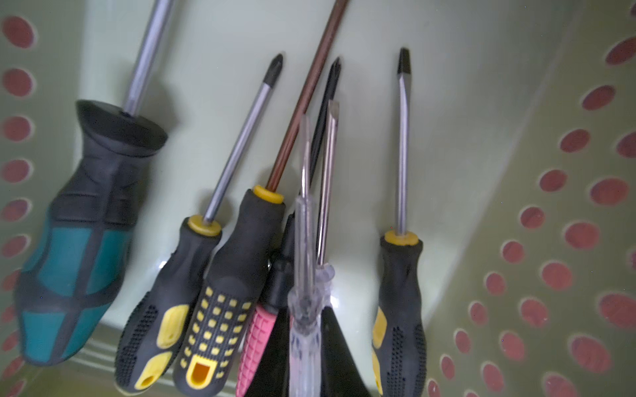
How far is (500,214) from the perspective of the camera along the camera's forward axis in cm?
10.2

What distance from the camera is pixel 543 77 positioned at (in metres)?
0.10

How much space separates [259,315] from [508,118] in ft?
0.47

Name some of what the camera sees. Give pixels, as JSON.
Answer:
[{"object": "clear-handled screwdriver", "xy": [305, 268]}]

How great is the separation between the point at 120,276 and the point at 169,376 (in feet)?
0.23

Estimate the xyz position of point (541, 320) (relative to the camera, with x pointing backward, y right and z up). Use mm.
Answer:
(-80, 83, -41)

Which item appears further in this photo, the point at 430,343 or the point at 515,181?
the point at 430,343

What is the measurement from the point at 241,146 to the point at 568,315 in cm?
13.1

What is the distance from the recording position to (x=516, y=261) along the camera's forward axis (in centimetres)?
9.2

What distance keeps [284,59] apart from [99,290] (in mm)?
119

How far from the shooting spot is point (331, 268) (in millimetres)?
112

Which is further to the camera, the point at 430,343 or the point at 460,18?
the point at 430,343

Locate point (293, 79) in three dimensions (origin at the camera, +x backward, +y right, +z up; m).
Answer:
(-0.094, -0.007, 0.046)

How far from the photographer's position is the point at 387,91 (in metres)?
0.10

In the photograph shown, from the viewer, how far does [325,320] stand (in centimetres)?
8.5

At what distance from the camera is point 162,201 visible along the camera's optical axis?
0.10 meters

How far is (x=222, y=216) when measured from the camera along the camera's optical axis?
10.7 centimetres

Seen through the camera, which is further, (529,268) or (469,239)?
(469,239)
